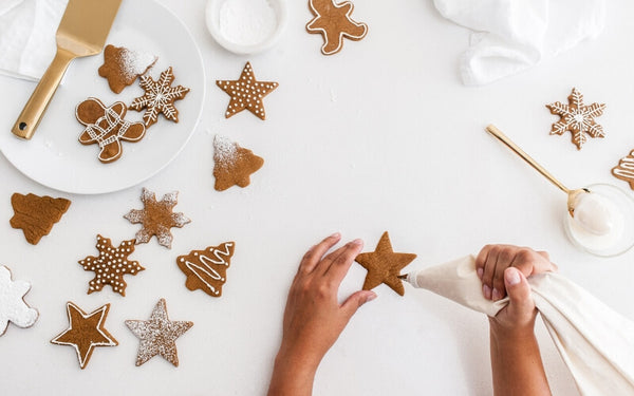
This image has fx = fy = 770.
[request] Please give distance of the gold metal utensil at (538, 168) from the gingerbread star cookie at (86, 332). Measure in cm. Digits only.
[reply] 55.4
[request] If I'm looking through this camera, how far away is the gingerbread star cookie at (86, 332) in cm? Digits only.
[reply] 86.5
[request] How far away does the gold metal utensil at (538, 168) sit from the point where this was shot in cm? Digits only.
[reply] 91.3
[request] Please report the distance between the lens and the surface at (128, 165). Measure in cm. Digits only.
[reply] 87.9
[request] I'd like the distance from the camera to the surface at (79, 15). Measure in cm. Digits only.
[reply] 86.3
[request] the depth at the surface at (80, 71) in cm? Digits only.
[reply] 88.4
